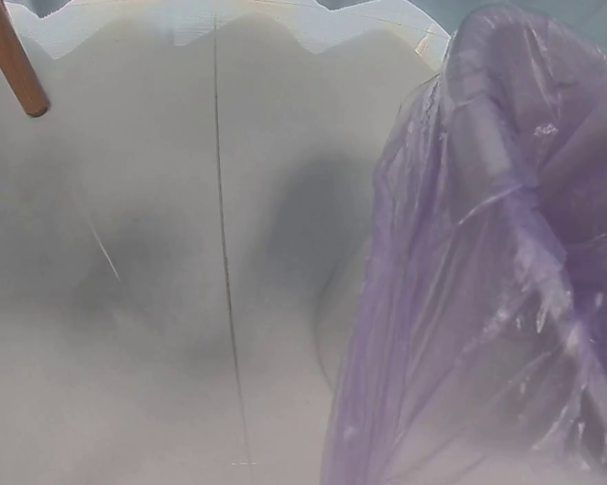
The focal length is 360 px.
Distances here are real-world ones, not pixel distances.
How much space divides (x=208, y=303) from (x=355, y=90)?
1.039ft

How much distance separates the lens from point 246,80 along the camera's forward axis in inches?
15.92

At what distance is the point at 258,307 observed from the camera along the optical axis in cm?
29.2

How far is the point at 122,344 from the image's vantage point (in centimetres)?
25.5

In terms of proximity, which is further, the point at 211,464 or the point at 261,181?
the point at 261,181

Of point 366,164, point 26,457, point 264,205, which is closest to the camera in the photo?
point 26,457

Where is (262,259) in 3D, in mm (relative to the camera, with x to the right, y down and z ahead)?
(-36, 14, 311)

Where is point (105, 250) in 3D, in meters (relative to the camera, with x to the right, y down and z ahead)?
(-0.166, -0.001, 0.285)

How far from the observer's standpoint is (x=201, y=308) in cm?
28.1

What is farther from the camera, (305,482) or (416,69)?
(416,69)

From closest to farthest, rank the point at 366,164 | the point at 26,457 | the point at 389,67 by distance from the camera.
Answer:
the point at 26,457 < the point at 366,164 < the point at 389,67

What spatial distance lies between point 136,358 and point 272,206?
17.9 cm

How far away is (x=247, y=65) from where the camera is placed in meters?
0.417

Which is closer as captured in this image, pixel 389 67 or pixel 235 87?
pixel 235 87

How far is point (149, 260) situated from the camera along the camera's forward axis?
0.290 m

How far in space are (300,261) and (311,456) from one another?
0.167m

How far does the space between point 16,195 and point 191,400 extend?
0.253 m

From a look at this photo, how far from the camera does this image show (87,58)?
380 mm

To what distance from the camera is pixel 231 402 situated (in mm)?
252

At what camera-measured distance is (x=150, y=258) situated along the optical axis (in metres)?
0.290

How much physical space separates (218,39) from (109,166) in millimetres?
223

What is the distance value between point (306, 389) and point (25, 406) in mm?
229

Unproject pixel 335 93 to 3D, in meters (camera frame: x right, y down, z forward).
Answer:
(0.036, -0.180, 0.429)
